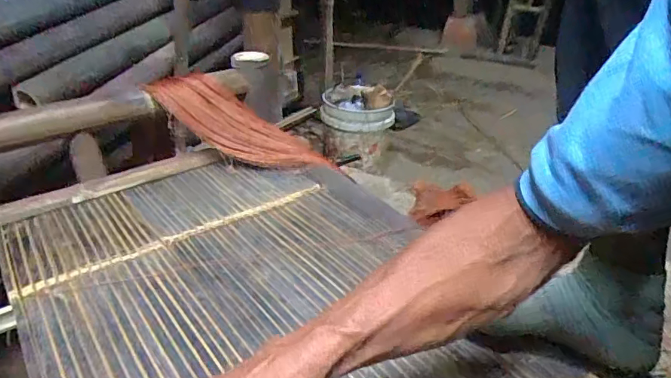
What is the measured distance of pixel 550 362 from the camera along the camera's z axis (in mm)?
512

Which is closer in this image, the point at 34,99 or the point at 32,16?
the point at 34,99

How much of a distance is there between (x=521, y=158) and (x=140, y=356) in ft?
7.436

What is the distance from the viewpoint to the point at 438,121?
2871 mm

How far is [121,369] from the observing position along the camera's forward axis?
47.5 cm

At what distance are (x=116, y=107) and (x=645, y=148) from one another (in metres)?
0.772

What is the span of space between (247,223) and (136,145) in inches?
11.00

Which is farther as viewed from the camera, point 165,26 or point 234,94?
point 165,26

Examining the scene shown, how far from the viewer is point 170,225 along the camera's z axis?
710mm

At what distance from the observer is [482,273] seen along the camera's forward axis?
33.3cm

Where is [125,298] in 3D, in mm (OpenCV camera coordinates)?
(-258, 134, 570)

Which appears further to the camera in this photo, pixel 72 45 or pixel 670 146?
pixel 72 45

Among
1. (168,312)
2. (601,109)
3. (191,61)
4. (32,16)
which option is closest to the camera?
(601,109)

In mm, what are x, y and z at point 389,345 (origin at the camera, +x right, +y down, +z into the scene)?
(38, 110, 325)

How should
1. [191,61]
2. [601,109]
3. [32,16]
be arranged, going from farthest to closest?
[191,61], [32,16], [601,109]

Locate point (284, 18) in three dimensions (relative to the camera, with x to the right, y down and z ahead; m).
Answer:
(-0.262, -0.881, 2.400)

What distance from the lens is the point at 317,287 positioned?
597 mm

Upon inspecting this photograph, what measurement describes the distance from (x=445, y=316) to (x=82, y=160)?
0.710 m

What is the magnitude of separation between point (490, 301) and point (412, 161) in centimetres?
189.6

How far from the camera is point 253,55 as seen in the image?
36.97 inches

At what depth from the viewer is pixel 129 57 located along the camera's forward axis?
1.302m

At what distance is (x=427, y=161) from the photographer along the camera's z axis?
7.406 feet

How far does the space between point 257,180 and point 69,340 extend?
40.7 centimetres
